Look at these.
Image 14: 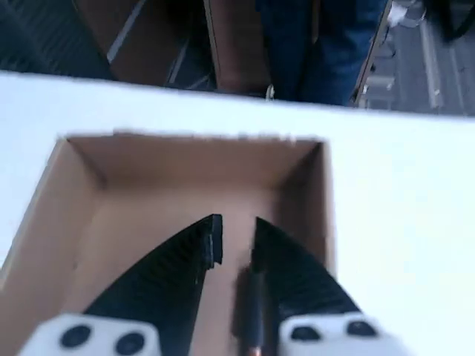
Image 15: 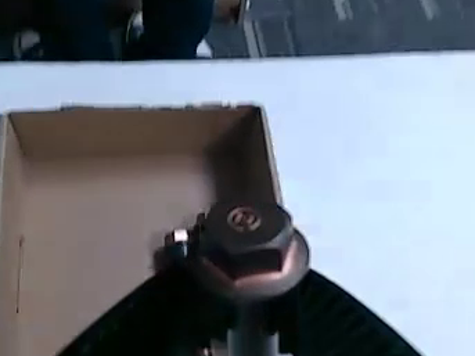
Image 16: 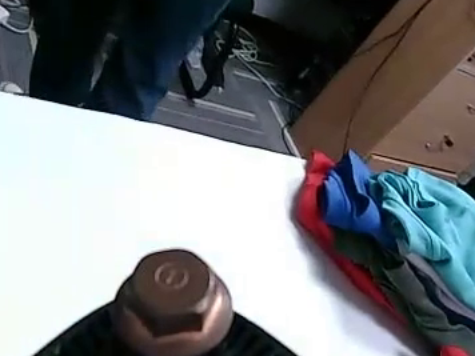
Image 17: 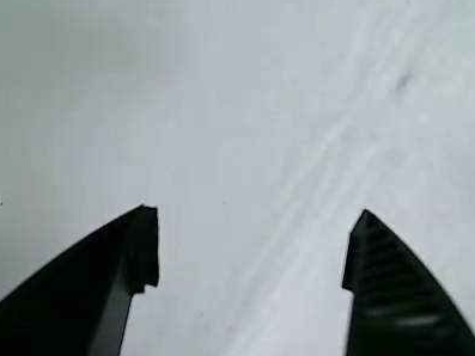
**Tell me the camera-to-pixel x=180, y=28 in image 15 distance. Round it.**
48 inches

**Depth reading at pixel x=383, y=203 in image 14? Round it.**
9 inches

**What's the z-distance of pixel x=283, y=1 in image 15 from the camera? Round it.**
61 inches

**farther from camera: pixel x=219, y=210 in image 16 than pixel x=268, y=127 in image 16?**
no

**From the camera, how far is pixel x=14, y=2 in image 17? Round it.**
10 inches

